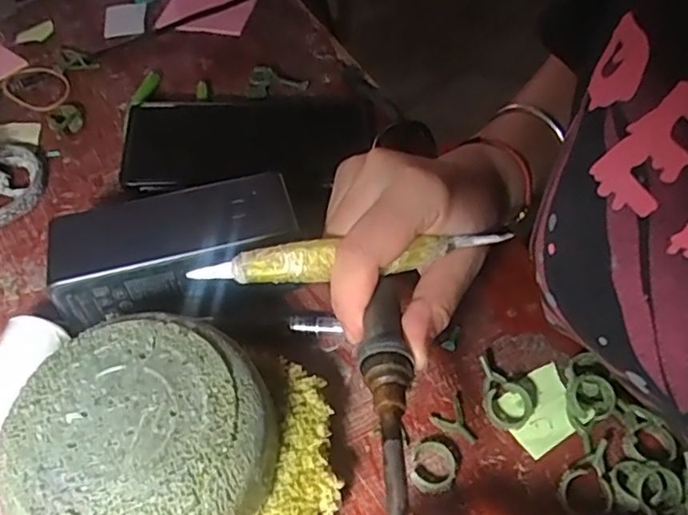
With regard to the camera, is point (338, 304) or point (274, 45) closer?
point (338, 304)

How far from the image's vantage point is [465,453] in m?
0.30

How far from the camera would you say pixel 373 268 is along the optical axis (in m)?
0.27

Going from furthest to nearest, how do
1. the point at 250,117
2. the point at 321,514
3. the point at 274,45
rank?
the point at 274,45 → the point at 250,117 → the point at 321,514

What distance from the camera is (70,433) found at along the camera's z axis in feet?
0.76

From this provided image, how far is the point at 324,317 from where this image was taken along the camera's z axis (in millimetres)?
336

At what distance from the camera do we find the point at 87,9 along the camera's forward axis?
545mm

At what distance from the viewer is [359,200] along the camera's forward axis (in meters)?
0.29

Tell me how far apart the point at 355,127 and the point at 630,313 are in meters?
0.26

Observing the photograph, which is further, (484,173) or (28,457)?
(484,173)

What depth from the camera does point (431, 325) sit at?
0.870ft

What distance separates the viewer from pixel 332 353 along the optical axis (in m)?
0.33

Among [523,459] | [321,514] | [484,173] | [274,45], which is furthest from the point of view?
[274,45]

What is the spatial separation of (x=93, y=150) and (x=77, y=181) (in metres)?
0.03

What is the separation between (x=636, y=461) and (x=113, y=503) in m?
0.23

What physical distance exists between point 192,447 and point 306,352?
112mm

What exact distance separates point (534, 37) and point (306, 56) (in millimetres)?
1370

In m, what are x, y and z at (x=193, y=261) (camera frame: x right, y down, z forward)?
(-0.077, 0.002, 0.310)

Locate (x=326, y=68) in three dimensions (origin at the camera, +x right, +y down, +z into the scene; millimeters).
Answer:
(-14, -150, 484)

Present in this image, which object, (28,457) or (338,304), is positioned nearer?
(28,457)

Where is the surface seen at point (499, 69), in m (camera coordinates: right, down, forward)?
(0.428, -0.517, 1.678)

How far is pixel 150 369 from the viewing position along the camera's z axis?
9.69 inches

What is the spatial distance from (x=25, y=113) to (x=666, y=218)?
1.432 feet
